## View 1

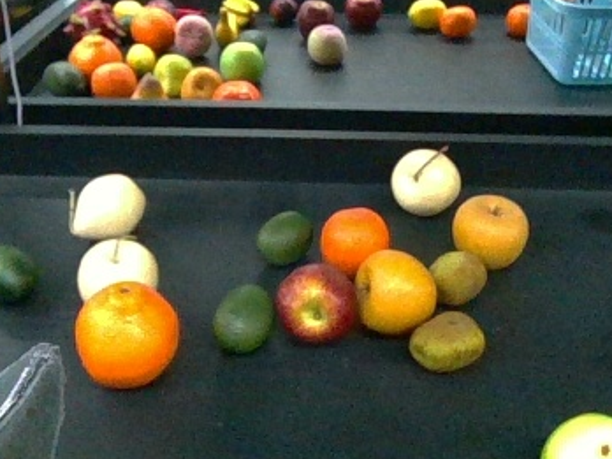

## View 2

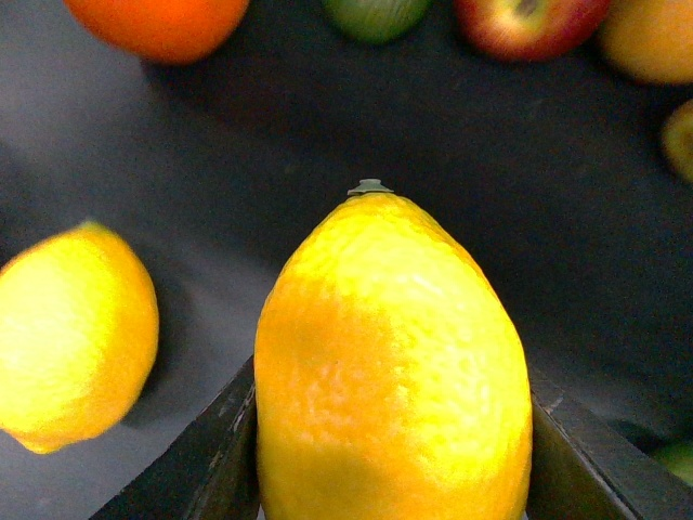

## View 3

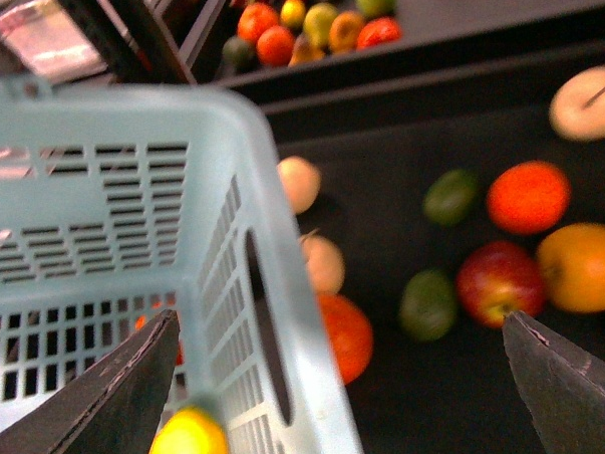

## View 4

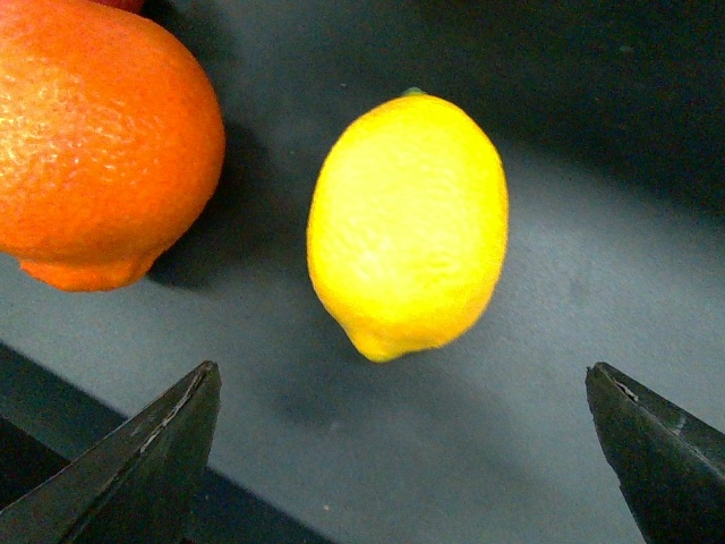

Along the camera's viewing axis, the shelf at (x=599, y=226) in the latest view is 16 cm out.
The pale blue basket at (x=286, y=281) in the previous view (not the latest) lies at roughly 18 cm from the camera.
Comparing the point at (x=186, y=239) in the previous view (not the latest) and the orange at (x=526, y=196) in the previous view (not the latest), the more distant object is the orange at (x=526, y=196) in the previous view (not the latest).
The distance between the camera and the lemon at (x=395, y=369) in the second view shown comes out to 7 cm.
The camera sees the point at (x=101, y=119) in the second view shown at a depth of 26 cm.
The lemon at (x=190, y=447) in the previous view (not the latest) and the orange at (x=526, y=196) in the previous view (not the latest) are 41 cm apart.
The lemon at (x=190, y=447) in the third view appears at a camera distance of 29 cm.
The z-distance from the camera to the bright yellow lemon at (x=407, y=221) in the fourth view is 11 cm.
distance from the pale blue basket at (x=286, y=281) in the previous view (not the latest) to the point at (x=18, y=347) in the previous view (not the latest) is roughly 27 cm
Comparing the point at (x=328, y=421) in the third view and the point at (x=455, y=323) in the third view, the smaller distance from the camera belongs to the point at (x=328, y=421) in the third view.
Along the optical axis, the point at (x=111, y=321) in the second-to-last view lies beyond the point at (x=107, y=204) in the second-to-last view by 6 cm.
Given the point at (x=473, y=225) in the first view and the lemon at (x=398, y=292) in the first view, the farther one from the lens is the point at (x=473, y=225) in the first view.
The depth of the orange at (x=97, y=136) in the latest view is 11 cm.
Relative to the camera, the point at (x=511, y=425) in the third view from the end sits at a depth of 7 cm.
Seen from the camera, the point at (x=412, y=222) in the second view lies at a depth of 8 cm.
